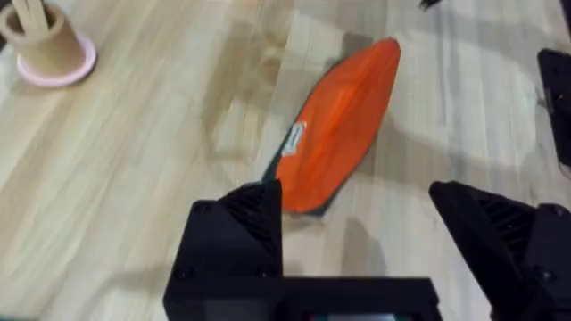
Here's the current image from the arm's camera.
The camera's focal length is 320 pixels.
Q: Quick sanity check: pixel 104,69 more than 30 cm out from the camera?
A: Yes
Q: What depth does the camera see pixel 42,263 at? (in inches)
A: 11.4 in
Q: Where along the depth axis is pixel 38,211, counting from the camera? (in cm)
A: 30.8 cm
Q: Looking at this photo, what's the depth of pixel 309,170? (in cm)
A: 28.2 cm
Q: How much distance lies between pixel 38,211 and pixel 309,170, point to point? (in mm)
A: 258 mm
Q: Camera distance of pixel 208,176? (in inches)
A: 13.6 in
